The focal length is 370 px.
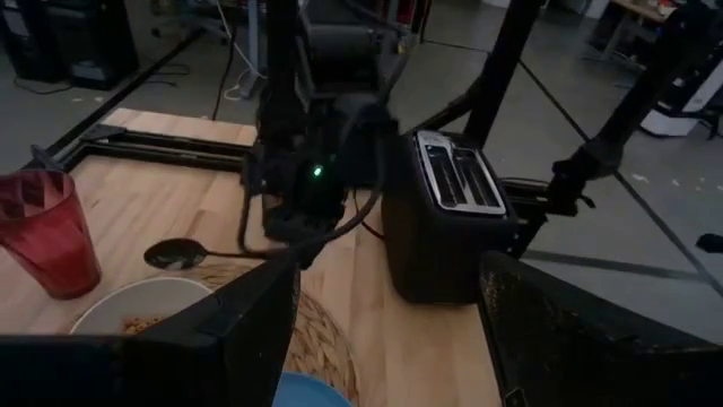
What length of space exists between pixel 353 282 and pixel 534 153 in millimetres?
2800

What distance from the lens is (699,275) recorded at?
84.28 inches

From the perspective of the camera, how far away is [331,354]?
1.558 feet

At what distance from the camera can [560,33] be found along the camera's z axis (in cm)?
564.3

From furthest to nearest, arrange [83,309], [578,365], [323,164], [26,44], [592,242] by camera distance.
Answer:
[26,44] → [592,242] → [83,309] → [323,164] → [578,365]

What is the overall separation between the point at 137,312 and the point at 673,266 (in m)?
2.752

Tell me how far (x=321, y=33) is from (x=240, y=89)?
288.4 cm

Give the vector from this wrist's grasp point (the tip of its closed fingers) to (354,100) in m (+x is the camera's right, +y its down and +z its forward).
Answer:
(-0.019, -0.120, 0.235)

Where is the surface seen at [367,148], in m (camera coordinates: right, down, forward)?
(0.003, -0.051, 0.320)

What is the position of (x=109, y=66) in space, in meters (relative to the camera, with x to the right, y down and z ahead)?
(-1.843, -1.018, 2.616)

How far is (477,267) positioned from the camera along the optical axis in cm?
50.1

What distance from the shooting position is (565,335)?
70mm

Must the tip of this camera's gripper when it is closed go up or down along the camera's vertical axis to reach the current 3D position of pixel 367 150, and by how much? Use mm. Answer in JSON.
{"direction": "up", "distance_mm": 68}

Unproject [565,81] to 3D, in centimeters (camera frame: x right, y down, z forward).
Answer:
(241.2, -149.6, 434.4)

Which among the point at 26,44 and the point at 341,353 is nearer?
the point at 341,353

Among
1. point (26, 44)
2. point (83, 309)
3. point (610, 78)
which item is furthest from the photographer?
point (610, 78)

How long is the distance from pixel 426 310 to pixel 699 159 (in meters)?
4.241

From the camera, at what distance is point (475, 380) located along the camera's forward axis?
487 millimetres

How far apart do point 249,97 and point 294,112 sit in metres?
2.491

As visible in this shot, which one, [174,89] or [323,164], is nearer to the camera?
[323,164]

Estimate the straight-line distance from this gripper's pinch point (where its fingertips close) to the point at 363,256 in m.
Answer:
0.517

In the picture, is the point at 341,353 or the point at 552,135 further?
the point at 552,135

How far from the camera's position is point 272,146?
0.652 meters

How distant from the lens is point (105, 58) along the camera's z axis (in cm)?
257.8

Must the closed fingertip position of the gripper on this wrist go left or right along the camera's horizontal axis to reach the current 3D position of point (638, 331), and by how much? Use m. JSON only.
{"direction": "right", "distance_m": 0.036}

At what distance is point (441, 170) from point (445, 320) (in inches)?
8.88

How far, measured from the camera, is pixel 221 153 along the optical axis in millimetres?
768
